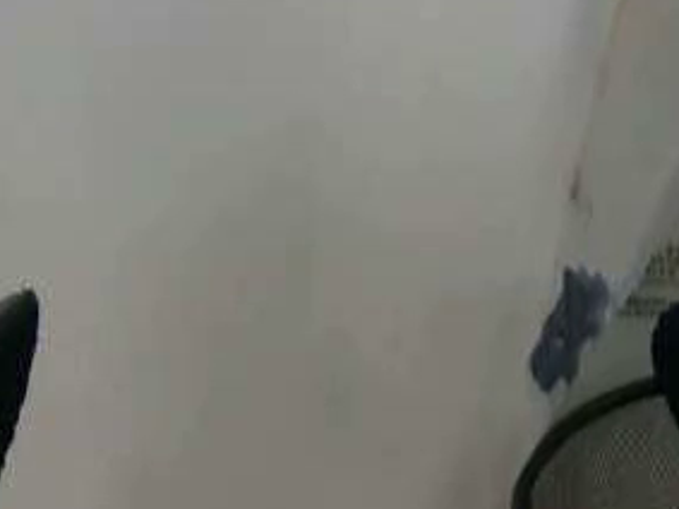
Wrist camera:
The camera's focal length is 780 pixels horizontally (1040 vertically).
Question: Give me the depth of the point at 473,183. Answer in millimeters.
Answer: 429 millimeters

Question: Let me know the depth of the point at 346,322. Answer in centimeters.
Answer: 42.9 centimeters

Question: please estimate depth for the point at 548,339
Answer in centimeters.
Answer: 40.4 centimeters

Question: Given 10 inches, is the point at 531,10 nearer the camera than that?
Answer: no

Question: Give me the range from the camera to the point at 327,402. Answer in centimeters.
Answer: 43.7 centimeters

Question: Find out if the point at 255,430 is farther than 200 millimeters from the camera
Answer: yes

